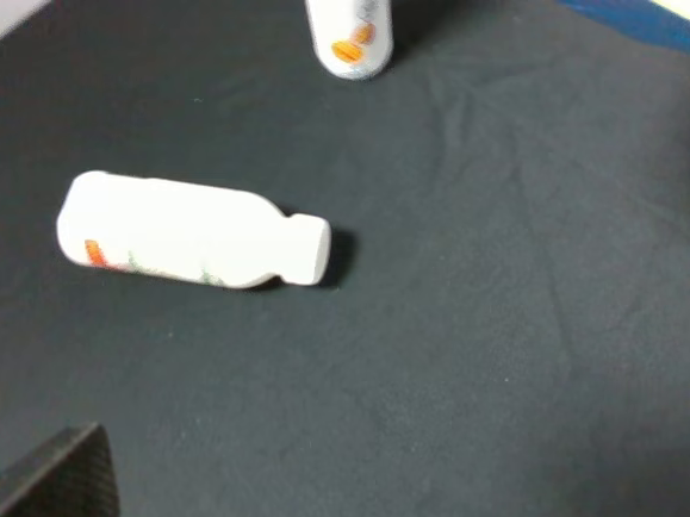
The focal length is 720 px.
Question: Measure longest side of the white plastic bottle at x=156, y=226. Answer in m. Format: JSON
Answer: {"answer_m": 0.156}

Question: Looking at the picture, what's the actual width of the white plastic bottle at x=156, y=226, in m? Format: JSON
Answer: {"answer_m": 0.056}

